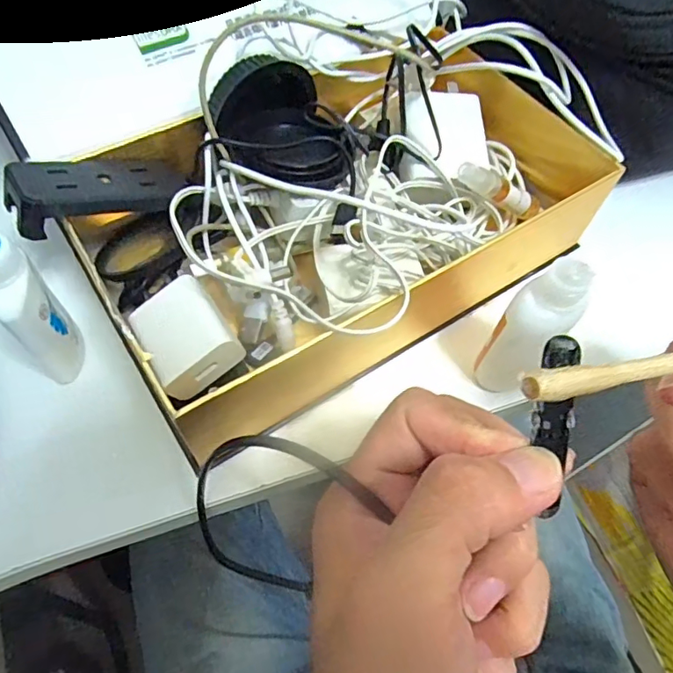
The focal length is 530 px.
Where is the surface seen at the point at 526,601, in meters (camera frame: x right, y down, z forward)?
(0.060, 0.083, 0.167)

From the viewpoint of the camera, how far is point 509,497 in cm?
13.3

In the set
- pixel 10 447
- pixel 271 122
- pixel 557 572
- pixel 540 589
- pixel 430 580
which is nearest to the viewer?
pixel 430 580

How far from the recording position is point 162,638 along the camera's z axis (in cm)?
47.1

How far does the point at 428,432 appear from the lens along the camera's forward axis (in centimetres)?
16.5

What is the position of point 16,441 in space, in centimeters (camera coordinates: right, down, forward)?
(-14.8, 4.8, 24.6)

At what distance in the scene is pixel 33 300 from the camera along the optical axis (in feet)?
0.708

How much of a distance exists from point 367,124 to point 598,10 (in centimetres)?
13.3

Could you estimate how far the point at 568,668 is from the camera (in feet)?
1.387

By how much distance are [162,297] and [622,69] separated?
0.268m

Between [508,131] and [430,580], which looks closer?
[430,580]

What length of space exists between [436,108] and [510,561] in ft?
0.791

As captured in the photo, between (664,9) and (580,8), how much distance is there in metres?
0.040

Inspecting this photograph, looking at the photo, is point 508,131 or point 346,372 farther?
point 508,131

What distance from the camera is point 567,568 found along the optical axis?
47.0 centimetres

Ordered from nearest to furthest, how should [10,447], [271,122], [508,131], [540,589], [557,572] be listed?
[540,589], [10,447], [271,122], [508,131], [557,572]

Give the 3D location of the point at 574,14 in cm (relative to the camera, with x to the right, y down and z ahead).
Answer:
(12.8, -17.3, 28.6)

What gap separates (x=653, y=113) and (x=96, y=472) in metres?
0.350

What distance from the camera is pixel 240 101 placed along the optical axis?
0.269m

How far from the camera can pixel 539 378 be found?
0.131 m

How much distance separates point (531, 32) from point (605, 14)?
0.038 meters

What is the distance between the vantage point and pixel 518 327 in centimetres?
21.8
